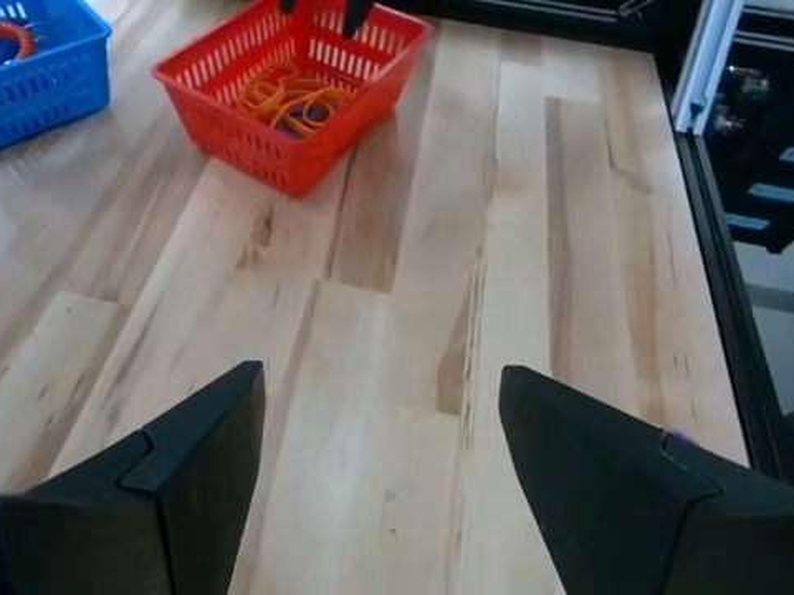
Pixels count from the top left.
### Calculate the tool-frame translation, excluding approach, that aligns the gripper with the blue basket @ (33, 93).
19.9 cm left, then 6.5 cm up

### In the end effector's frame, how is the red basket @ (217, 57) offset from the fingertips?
8.7 cm left, then 8.8 cm up, then 28.8 cm forward

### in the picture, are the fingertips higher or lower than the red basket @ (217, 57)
lower

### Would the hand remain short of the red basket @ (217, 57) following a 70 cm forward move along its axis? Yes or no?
no

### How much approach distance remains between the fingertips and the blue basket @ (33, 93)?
26.1 cm

